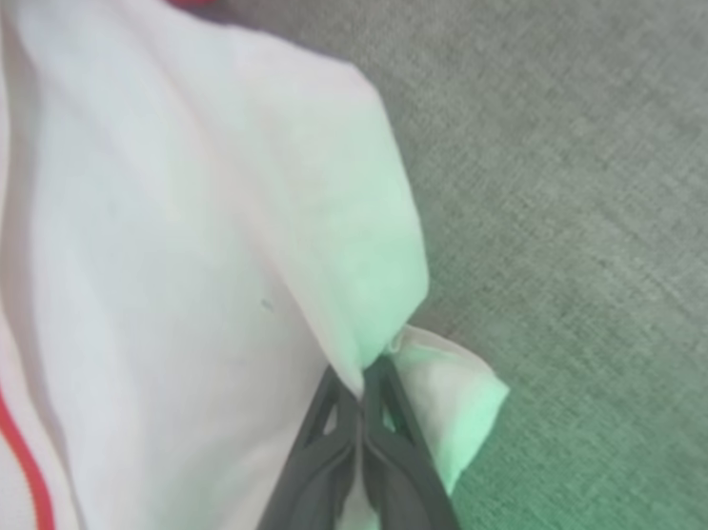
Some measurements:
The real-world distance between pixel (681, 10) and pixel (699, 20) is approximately 4 millimeters.
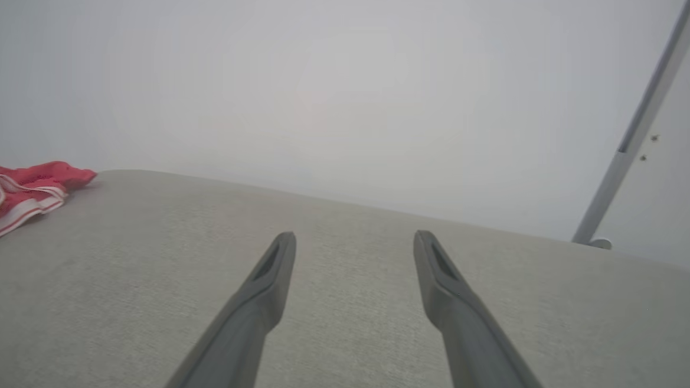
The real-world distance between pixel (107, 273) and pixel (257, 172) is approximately 378 millimeters.
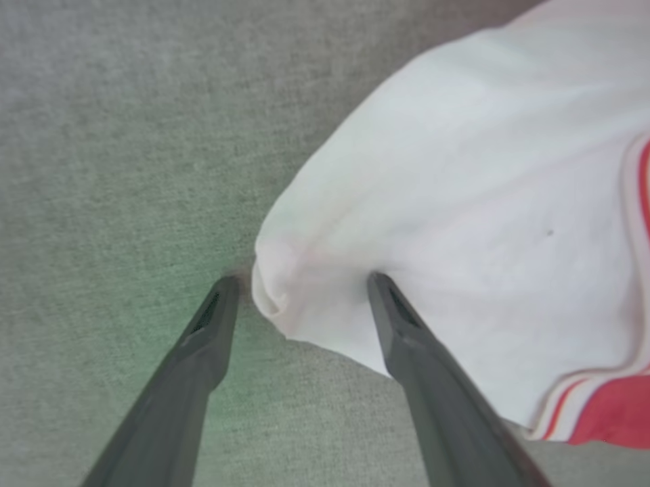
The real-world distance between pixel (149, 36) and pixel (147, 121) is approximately 25 millimeters.
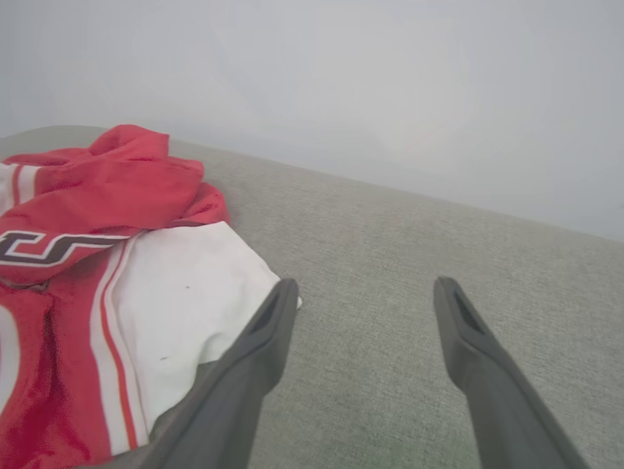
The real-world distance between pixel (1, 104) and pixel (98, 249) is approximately 856 millimeters.
